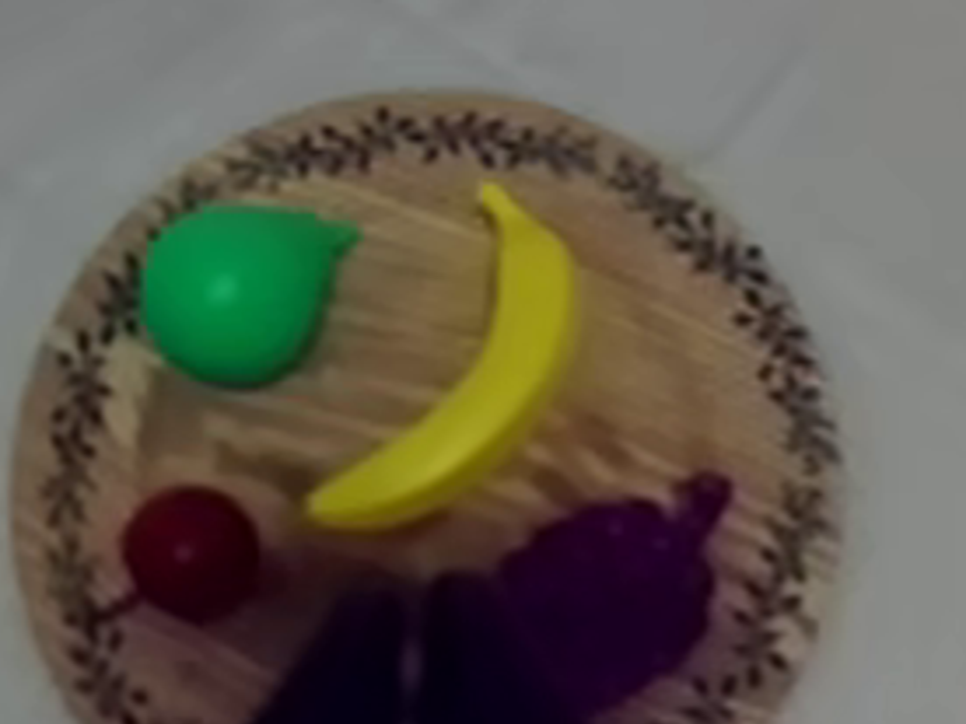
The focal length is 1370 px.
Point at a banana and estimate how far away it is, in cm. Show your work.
Pixel: (421, 470)
Edge pixels: (385, 527), (550, 231)
Apparent size = sqrt((550 - 385)**2 + (527 - 231)**2) = 339 px
Real size ~ 12.5 cm
Distance from the camera = focal length * real size / apparent size = 1370 * 12.5 / 339 = 50.5 cm
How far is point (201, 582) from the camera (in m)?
0.453
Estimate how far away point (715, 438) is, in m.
0.497
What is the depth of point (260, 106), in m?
0.551
